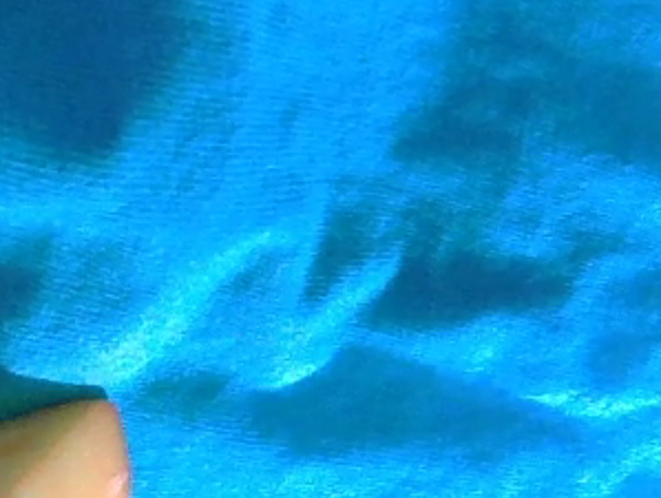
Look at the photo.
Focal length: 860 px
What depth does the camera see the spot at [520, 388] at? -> 11.2 centimetres
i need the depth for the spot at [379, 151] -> 9.7 centimetres
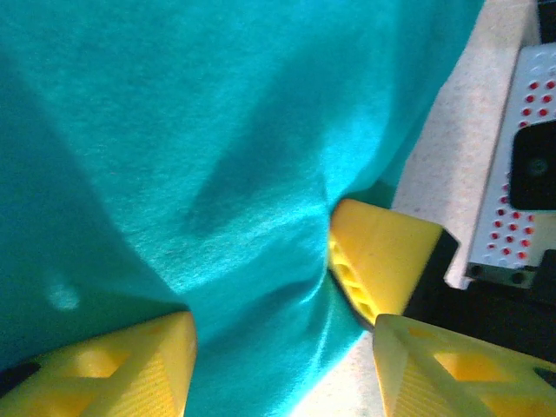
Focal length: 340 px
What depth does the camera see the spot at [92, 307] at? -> 7.4 centimetres
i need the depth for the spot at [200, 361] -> 10.3 centimetres
